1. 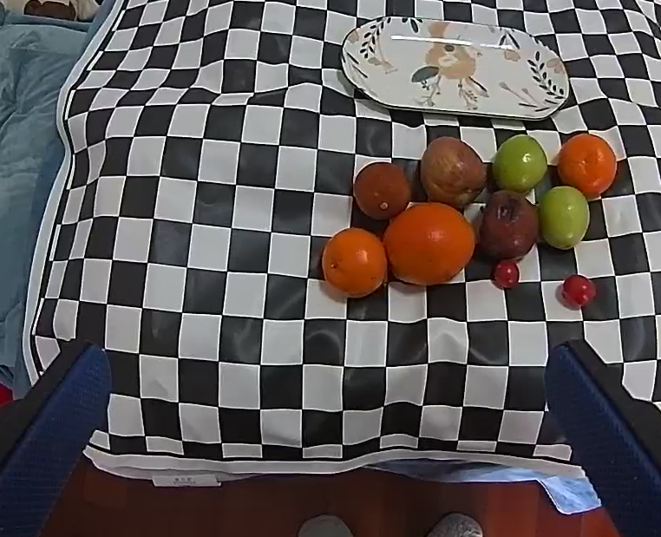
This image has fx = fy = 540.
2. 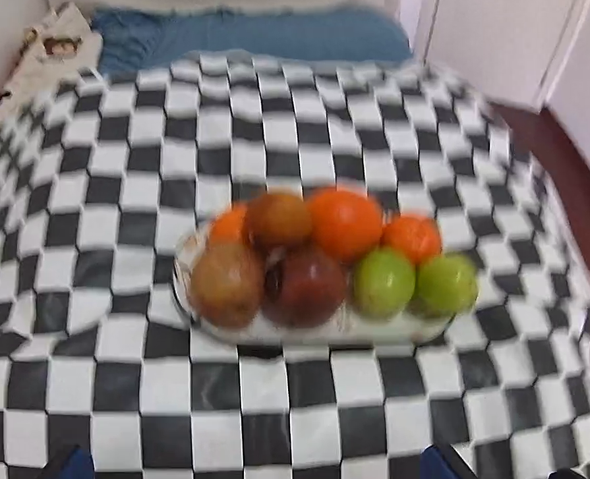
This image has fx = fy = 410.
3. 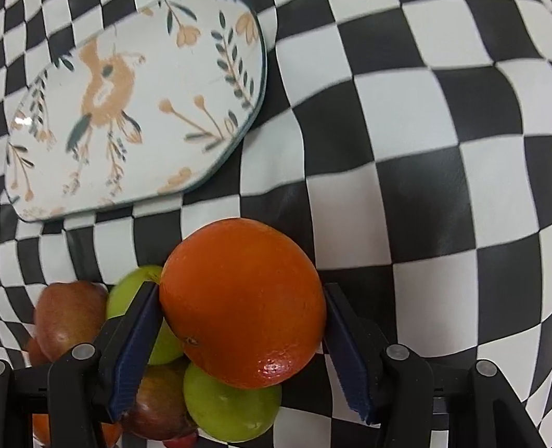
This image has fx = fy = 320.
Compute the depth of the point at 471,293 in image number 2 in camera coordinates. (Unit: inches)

12 inches or so.

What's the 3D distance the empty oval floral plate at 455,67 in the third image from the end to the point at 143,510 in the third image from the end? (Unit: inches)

About 46 inches apart.

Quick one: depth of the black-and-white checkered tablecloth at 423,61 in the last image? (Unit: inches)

I'd say 5 inches.

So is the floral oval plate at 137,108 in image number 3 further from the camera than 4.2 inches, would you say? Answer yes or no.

Yes.

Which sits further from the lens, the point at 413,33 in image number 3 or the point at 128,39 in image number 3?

The point at 128,39 in image number 3 is deeper.

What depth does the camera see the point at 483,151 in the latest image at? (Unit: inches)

Its depth is about 5 inches.

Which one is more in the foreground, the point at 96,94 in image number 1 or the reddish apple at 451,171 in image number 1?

The reddish apple at 451,171 in image number 1 is in front.

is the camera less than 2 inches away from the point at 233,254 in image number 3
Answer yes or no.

No.

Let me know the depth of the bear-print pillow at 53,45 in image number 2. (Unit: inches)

About 47 inches from the camera.

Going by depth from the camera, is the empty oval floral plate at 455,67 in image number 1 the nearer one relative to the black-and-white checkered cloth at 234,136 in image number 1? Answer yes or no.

No.

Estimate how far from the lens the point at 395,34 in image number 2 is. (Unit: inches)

Approximately 56 inches.

